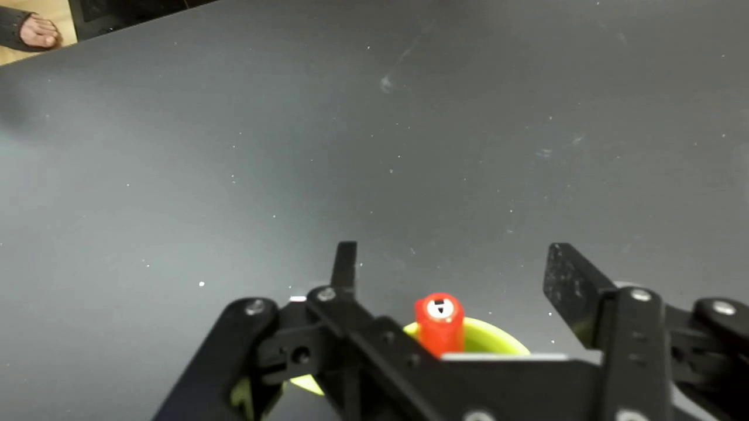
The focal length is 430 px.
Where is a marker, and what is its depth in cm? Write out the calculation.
Pixel: (440, 316)
Opposite edges: (418, 326), (462, 323)
Span in pixels = √((462 - 418)² + (326 - 323)²) = 44 px
True span ≈ 1.6 cm
Depth = focal length × true span / span in pixels = 430 × 1.6 / 44 = 15.6 cm
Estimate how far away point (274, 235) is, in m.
0.282
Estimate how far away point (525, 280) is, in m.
0.283
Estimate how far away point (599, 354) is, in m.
0.270
